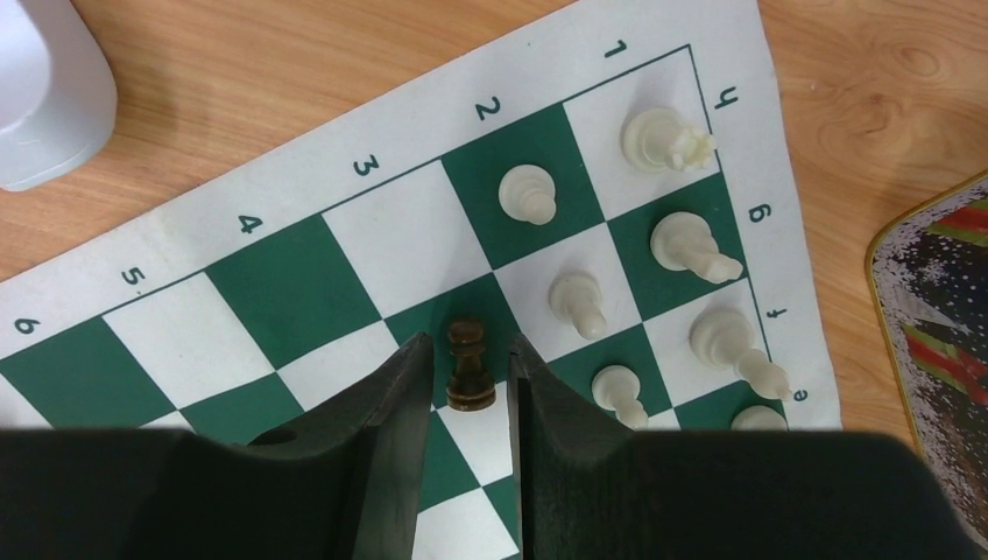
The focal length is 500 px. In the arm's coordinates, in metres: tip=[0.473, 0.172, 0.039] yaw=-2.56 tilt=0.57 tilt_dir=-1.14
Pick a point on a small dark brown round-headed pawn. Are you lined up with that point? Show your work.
Small dark brown round-headed pawn: at (471, 396)
Going straight down, the gripper lands at: (467, 335)
Gap right in the picture ~ 0.000 m
Gap up in the picture ~ -0.018 m
Picture right, in the arm's axes = (cos(yaw), sin(yaw)) = (cos(-2.56), sin(-2.56)) = (-0.836, -0.549)
Picture up, in the arm's axes = (-sin(yaw), cos(yaw)) = (0.549, -0.836)
Move = gap right * picture right + gap up * picture up = 0.000 * (-0.836, -0.549) + (-0.018) * (0.549, -0.836) = (-0.010, 0.015) m
Target = tip + move = (0.473, 0.172) + (-0.010, 0.015) = (0.463, 0.187) m
Distance to move = sqrt((-0.010)**2 + 0.015**2) = 0.018 m
Lined up (within 0.02 m)? 0.018 < 0.02, so yes
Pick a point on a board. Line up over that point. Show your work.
Board: at (200, 323)
Going straight down, the gripper lands at: (467, 335)
Gap right in the picture ~ -0.080 m
Gap up in the picture ~ 0.005 m
Picture right, in the arm's axes = (cos(yaw), sin(yaw)) = (cos(-2.56), sin(-2.56)) = (-0.836, -0.549)
Picture up, in the arm's axes = (-sin(yaw), cos(yaw)) = (0.549, -0.836)
Move = gap right * picture right + gap up * picture up = -0.080 * (-0.836, -0.549) + 0.005 * (0.549, -0.836) = (0.070, 0.040) m
Target = tip + move = (0.473, 0.172) + (0.070, 0.040) = (0.543, 0.212) m
Distance to move = sqrt(0.070**2 + 0.040**2) = 0.081 m
Lined up before the move (within 0.02 m)? 0.081 >= 0.02, so no
